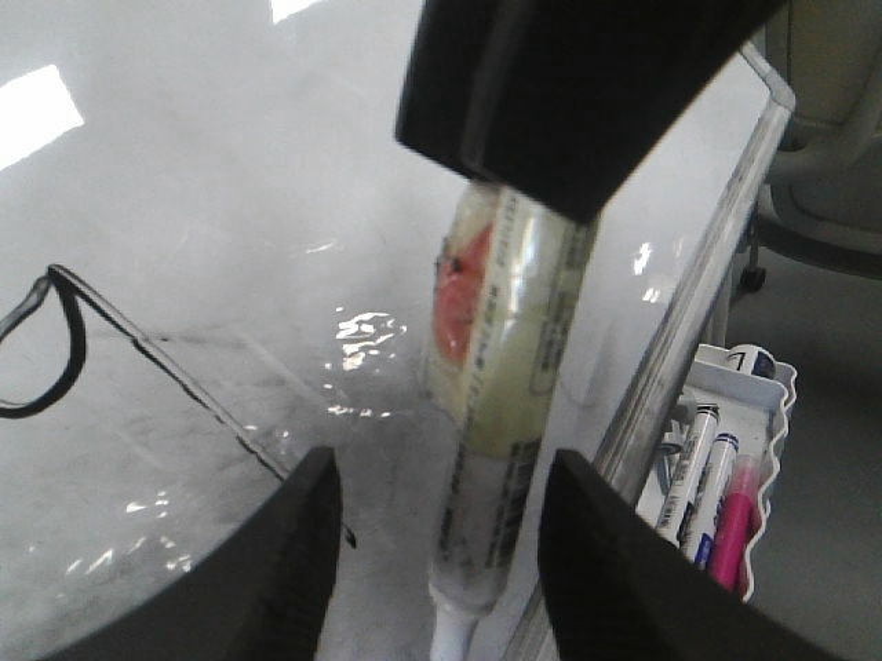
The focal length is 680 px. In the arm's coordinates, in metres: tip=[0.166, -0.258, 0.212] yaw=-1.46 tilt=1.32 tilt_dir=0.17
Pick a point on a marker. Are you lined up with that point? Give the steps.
Marker: at (706, 526)
Where the gripper would land if lowered straight down: (439, 496)
Offset right in the image: about 0.112 m
Offset up in the image: about 0.177 m, after correcting for the viewing angle (in raw pixels, the point is below the landing spot)
Image right, in the arm's axes = (cos(yaw), sin(yaw)) = (cos(-1.46), sin(-1.46)) = (0.111, -0.994)
Image up, in the arm's axes = (-sin(yaw), cos(yaw)) = (0.994, 0.111)
Move = offset right * image right + offset up * image up = 0.112 * (0.111, -0.994) + 0.177 * (0.994, 0.111) = (0.188, -0.092) m
New position = tip + move = (0.166, -0.258) + (0.188, -0.092) = (0.354, -0.350) m
Length of the move = sqrt(0.188^2 + (-0.092)^2) = 0.209 m
Lined up (within 0.02 m)? 0.209 >= 0.02, so no
